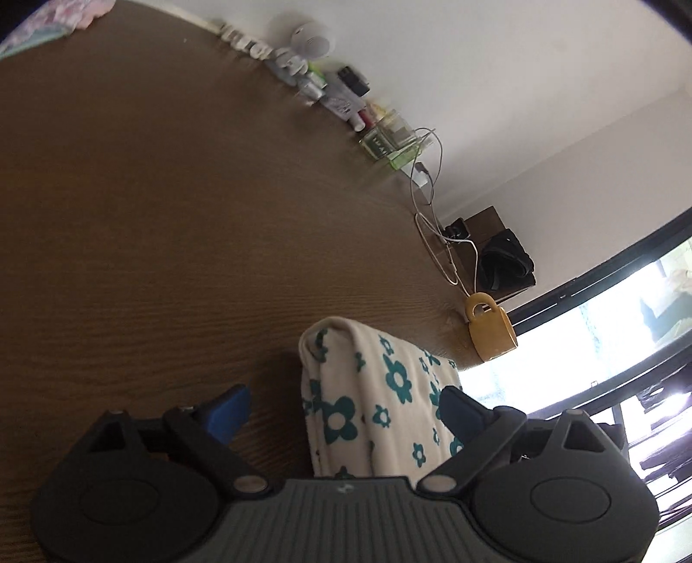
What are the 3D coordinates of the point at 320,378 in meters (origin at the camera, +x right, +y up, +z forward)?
(-0.014, -0.037, 0.181)

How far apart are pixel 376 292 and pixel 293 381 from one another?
179 millimetres

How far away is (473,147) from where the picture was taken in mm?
1034

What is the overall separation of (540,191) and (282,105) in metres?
1.433

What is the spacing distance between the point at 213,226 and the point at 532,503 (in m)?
0.228

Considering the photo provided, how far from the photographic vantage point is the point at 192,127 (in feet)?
0.750

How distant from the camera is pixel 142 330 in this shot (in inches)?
5.43

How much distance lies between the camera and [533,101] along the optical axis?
819 millimetres

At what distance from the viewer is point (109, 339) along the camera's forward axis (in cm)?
12.2

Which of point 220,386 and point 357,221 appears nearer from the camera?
point 220,386

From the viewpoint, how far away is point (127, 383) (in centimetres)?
12.1

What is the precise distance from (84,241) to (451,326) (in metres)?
0.520

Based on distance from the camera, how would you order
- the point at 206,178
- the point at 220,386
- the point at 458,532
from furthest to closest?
the point at 206,178 → the point at 220,386 → the point at 458,532

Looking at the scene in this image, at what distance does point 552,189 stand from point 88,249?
1.740m

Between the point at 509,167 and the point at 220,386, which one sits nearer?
the point at 220,386

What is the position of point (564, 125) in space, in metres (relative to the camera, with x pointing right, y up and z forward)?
(0.974, 0.841, 1.000)

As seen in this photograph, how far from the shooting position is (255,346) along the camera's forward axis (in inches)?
7.65

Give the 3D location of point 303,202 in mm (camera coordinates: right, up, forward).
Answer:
(-44, 117, 322)

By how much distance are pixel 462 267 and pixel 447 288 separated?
0.882 feet

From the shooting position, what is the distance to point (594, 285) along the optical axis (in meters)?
1.242

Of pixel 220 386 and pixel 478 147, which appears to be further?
pixel 478 147

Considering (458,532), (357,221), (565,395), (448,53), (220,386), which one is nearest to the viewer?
(458,532)

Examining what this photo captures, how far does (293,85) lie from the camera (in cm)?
49.8
